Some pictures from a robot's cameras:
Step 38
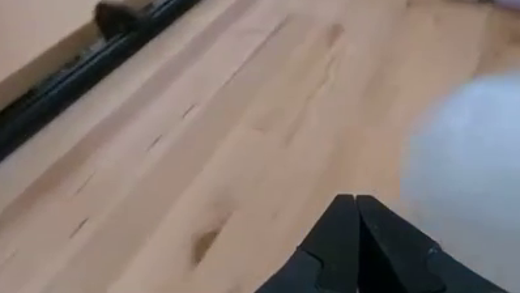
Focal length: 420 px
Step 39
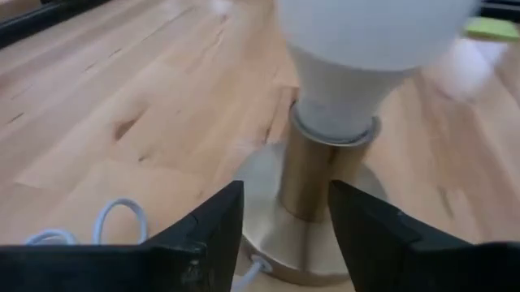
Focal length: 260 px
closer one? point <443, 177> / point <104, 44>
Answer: point <443, 177>
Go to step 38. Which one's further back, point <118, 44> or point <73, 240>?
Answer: point <118, 44>
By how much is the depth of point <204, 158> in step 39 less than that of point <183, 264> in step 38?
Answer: 4.0 centimeters
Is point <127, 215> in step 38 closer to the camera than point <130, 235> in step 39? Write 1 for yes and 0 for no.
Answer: 0
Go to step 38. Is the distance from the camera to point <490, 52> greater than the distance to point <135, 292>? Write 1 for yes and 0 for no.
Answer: 1
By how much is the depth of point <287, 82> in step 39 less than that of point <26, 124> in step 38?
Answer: 9.4 centimeters
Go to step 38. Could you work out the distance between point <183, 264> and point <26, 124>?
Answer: 22.8 centimeters
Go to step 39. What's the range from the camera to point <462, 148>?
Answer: 24.7 centimeters
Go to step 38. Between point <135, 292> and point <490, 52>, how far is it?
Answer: 34.4 centimeters
